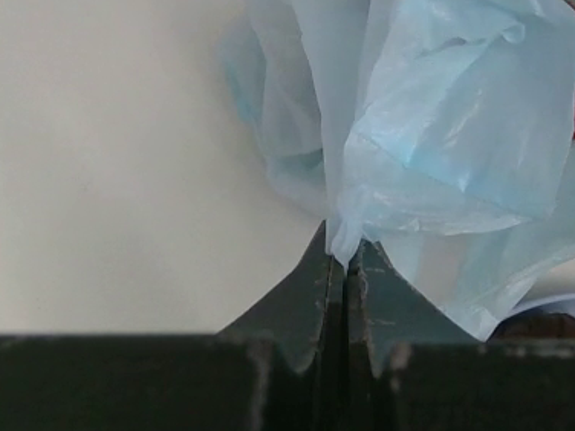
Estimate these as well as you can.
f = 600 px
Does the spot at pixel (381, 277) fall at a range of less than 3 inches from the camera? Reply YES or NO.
NO
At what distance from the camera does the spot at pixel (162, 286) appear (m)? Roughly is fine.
~0.35 metres
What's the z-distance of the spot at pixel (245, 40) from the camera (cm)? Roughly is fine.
~34 centimetres
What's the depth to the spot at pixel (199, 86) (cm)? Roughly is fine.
~36 centimetres
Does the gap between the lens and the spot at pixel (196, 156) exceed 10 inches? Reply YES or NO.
YES
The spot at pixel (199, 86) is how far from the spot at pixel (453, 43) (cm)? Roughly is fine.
~23 centimetres
